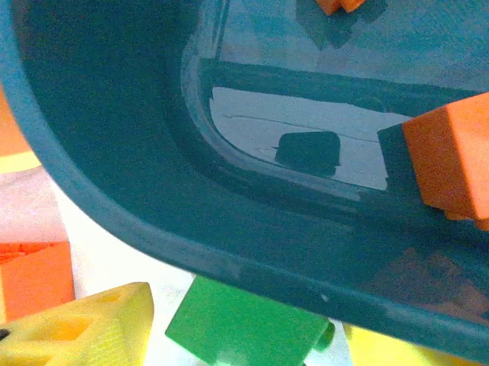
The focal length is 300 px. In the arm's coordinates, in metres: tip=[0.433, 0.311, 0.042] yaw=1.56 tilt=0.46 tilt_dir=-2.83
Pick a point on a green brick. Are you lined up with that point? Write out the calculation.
Green brick: at (244, 328)
Going straight down, the gripper lands at: (245, 297)
Error right in the image ≈ 0.000 m
Error up in the image ≈ -0.008 m
Image right, in the arm's axes = (cos(yaw), sin(yaw)) = (cos(1.56), sin(1.56)) = (0.011, 1.000)
Image up, in the arm's axes = (-sin(yaw), cos(yaw)) = (-1.000, 0.011)
Move = error right × image right + error up × image up = 0.000 × (0.011, 1.000) + (-0.008) × (-1.000, 0.011) = (0.008, 0.000) m
Goal = tip + move = (0.433, 0.311) + (0.008, 0.000) = (0.441, 0.311) m
Distance to move = √(0.008² + 0.000²) = 0.008 m
Lined up (within 0.02 m)? 0.008 < 0.02, so yes
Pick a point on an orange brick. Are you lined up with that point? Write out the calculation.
Orange brick: at (451, 159)
Going straight down, the gripper lands at: (245, 297)
Error right in the image ≈ 0.056 m
Error up in the image ≈ 0.041 m
Image right, in the arm's axes = (cos(yaw), sin(yaw)) = (cos(1.56), sin(1.56)) = (0.011, 1.000)
Image up, in the arm's axes = (-sin(yaw), cos(yaw)) = (-1.000, 0.011)
Move = error right × image right + error up × image up = 0.056 × (0.011, 1.000) + 0.041 × (-1.000, 0.011) = (-0.040, 0.056) m
Goal = tip + move = (0.433, 0.311) + (-0.040, 0.056) = (0.393, 0.367) m
Distance to move = √((-0.040)² + 0.056²) = 0.069 m
Lined up (within 0.02 m)? 0.069 ≥ 0.02, so no
